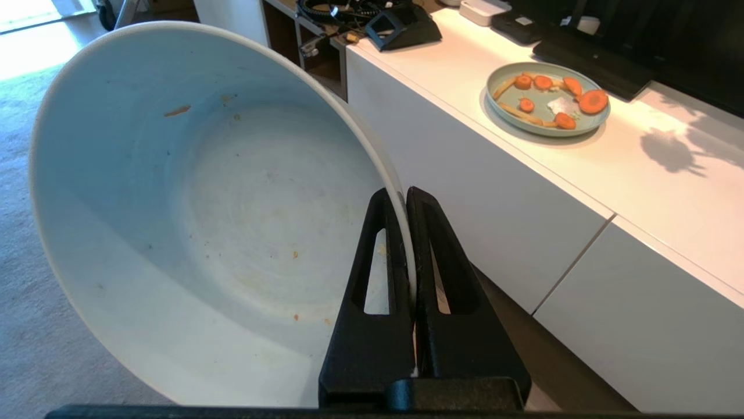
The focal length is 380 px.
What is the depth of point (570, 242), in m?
0.544
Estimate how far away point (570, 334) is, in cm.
64.2
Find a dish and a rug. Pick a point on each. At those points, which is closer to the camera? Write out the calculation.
Dish: at (548, 89), depth: about 64.6 cm
Rug: at (60, 370), depth: about 73.5 cm
Compare the depths: 64.6 < 73.5
Closer: dish
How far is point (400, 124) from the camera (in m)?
0.740
